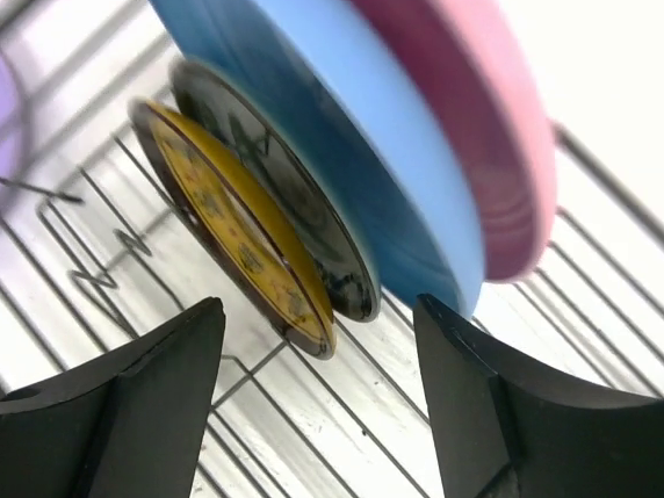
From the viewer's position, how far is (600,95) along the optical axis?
283mm

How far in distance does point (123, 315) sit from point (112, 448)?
0.828ft

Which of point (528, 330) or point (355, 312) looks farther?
point (528, 330)

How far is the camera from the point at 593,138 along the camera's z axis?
0.28 meters

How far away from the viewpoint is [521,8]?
29.1cm

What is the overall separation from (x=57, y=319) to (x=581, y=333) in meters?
0.34

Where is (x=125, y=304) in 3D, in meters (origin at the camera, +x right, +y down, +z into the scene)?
(-0.138, 0.037, 0.306)

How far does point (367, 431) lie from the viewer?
28.4 cm

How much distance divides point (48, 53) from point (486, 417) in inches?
14.64

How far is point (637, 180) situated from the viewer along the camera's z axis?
0.28 meters

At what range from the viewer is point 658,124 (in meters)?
0.28

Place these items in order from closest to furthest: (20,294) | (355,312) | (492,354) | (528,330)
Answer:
(492,354), (355,312), (528,330), (20,294)

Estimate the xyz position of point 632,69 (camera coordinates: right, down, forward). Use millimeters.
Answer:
(188, -113, 282)

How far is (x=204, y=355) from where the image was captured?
126 mm

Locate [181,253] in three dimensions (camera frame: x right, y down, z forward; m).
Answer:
(-0.099, 0.003, 0.304)

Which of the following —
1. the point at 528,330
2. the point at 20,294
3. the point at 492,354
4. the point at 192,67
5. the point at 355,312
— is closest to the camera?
the point at 492,354

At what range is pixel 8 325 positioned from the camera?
31.4 centimetres

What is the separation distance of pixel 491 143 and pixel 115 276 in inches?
10.72

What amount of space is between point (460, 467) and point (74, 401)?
0.07 meters

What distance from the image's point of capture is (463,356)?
0.303 ft

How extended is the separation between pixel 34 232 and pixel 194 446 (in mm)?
269

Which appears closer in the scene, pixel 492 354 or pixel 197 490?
pixel 492 354

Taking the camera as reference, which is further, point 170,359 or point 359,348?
point 359,348
